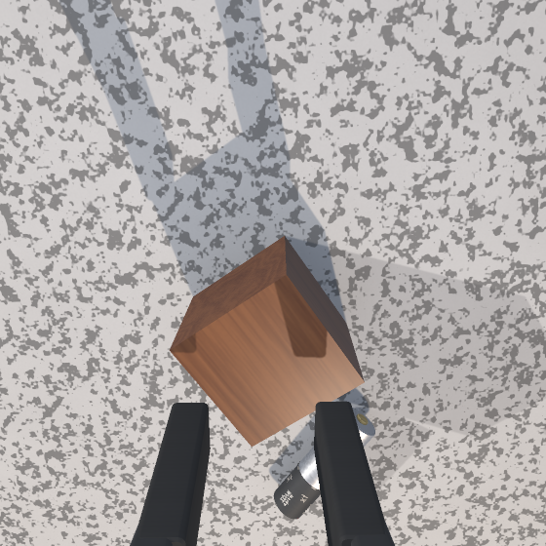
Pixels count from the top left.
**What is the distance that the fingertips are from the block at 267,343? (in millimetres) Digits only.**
24

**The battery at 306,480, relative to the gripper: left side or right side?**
right

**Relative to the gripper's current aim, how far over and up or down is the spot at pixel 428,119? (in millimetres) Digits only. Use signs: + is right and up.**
[+55, +72]

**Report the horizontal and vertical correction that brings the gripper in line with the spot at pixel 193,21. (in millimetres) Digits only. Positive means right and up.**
[-20, +101]

